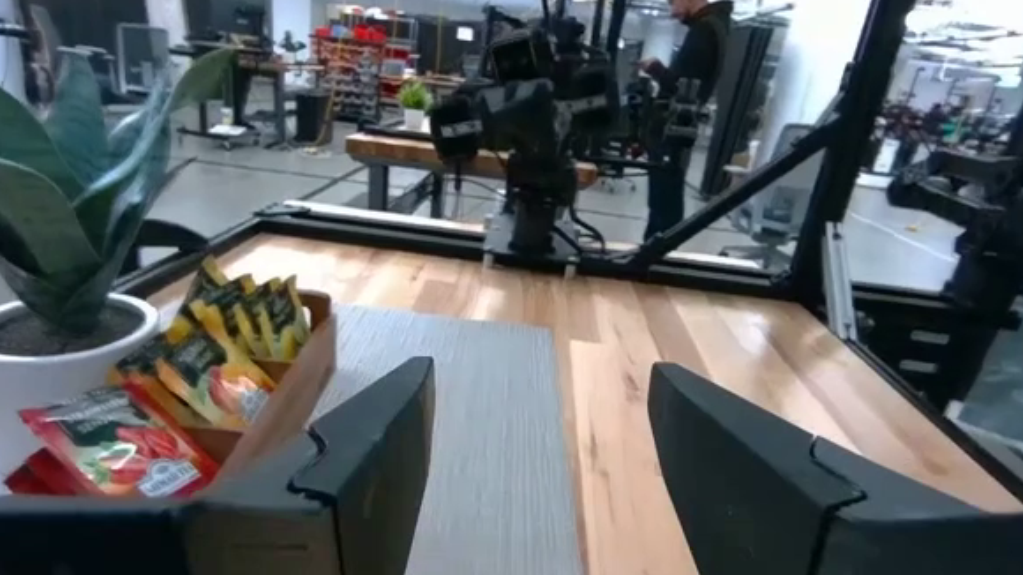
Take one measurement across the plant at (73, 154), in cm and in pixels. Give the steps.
True size ~ 15.5 cm
Endpoints: (59, 330), (82, 56)
Size in the image = sqrt((82 - 59)**2 + (330 - 56)**2) = 275 px
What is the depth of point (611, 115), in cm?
54.7
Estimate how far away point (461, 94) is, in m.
0.589
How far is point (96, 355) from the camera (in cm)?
30.9
